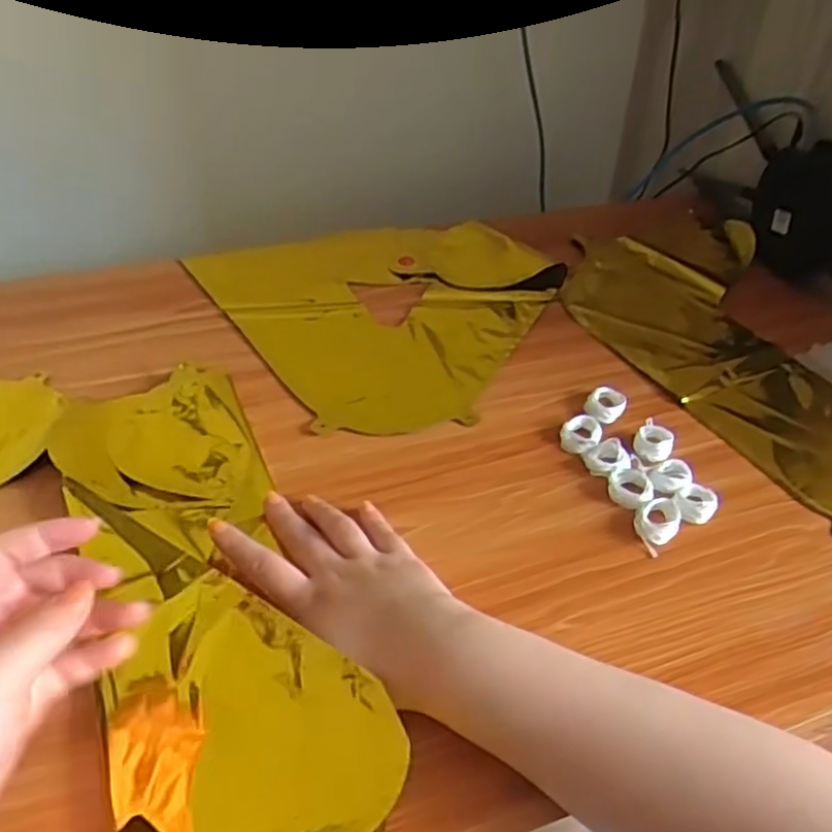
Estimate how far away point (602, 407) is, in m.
0.559
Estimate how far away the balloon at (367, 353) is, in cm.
63.4
